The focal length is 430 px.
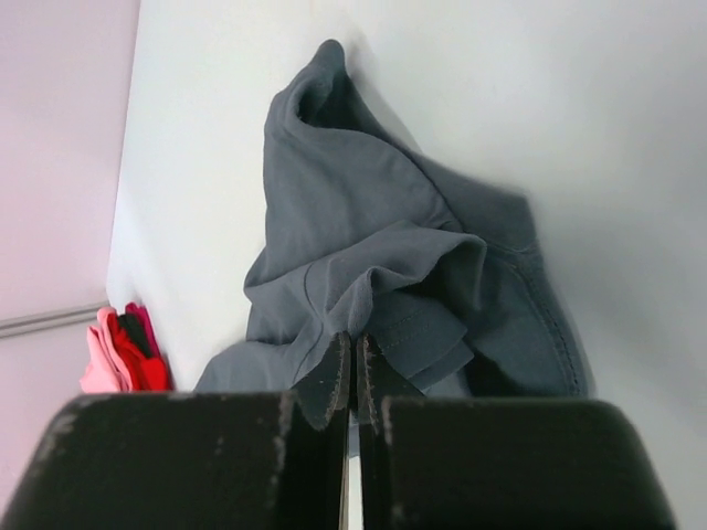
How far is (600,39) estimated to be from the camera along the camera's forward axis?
0.17 m

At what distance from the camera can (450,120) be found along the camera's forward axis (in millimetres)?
222

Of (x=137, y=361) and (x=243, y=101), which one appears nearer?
(x=243, y=101)

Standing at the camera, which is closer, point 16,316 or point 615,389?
point 615,389

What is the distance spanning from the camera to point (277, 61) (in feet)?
1.09

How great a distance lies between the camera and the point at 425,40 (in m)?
0.23

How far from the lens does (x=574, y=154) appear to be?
0.18 metres

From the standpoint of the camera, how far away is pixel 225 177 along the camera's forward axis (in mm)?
432

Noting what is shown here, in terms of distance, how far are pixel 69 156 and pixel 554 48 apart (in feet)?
2.35

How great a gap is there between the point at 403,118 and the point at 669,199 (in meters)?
0.14

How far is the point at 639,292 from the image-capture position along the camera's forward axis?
168 mm

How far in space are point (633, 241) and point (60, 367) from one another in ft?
3.34

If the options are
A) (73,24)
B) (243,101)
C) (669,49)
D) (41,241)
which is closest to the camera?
(669,49)

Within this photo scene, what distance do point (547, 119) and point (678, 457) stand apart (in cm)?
14.8

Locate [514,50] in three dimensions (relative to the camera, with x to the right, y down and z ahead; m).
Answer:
(0.070, -0.091, 0.191)

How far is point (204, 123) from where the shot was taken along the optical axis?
453 millimetres

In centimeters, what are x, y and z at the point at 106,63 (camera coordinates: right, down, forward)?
(-33.7, -25.7, 57.7)

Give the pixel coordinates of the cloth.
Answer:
(354, 236)
